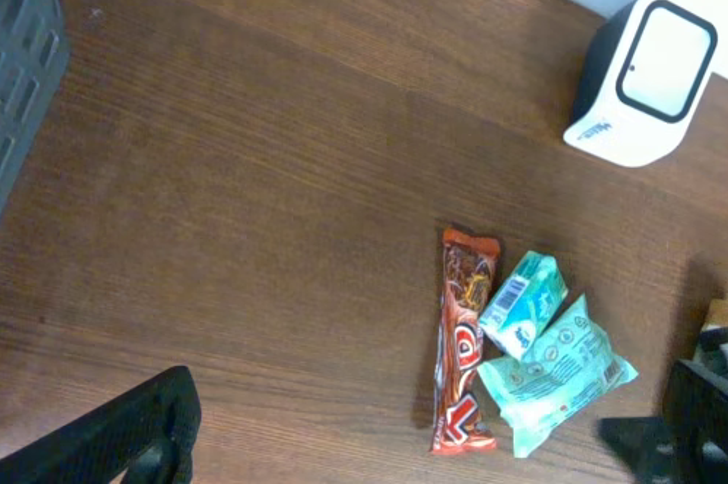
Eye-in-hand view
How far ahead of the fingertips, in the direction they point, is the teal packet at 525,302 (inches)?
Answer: 9.5
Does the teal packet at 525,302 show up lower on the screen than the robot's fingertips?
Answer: no
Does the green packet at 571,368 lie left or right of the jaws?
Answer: right
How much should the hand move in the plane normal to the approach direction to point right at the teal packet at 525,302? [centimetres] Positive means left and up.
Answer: (-7.2, -15.1)
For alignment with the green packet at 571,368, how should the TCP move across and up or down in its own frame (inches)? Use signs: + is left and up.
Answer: (-4.3, -7.9)
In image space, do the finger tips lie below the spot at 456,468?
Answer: no
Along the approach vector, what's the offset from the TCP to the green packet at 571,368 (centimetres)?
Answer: 22.1
